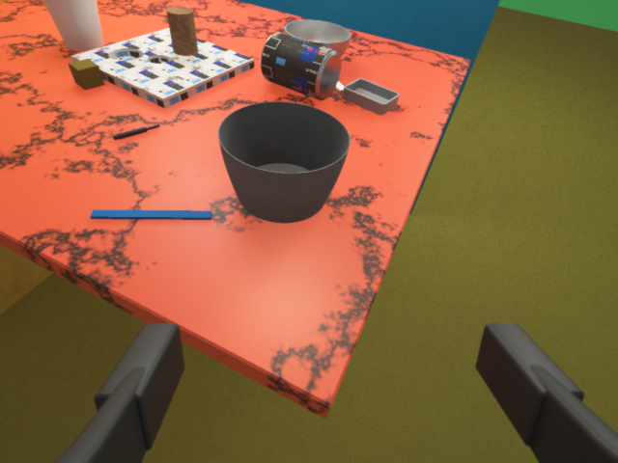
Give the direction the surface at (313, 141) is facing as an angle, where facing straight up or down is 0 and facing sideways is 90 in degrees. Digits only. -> 79
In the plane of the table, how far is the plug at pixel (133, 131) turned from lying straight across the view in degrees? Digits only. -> 40
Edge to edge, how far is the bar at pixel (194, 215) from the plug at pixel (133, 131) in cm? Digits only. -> 12.8
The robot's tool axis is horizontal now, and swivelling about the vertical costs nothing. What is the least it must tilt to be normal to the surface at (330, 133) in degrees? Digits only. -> 8
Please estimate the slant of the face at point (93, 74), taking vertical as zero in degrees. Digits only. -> 0
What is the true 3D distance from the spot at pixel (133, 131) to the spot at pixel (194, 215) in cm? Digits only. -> 17.7
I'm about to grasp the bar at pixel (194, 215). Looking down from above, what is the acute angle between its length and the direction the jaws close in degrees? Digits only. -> 4
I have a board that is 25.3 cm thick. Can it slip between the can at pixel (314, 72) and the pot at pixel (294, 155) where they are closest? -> No
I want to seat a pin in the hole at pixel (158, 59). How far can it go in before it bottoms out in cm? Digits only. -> 1.0
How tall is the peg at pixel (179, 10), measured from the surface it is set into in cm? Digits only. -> 6.3
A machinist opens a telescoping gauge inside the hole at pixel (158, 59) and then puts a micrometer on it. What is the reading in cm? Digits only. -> 3.5
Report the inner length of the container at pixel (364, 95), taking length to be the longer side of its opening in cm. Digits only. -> 7.2
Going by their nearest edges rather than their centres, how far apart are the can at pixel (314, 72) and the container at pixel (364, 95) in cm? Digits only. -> 1.3
